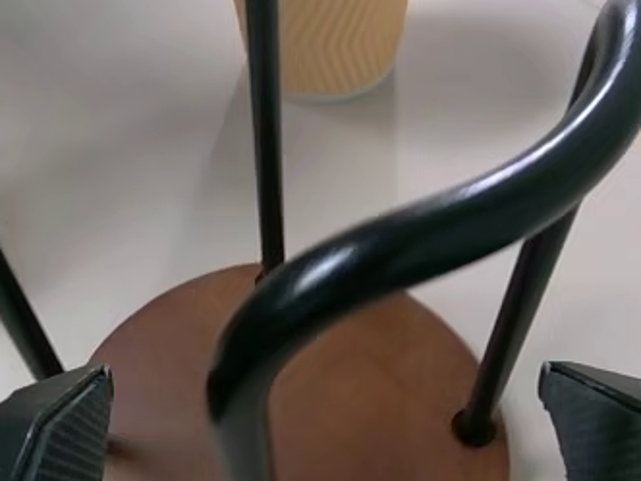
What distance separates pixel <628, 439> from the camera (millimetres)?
Somewhere near 83 millimetres.

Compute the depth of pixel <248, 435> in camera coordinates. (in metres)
It's about 0.068 metres away.

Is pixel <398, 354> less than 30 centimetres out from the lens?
yep

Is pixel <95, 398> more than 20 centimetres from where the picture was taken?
nope

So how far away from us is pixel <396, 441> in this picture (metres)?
I'd estimate 0.178 metres.

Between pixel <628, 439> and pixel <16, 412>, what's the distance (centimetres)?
About 6.5 centimetres, straight-line.

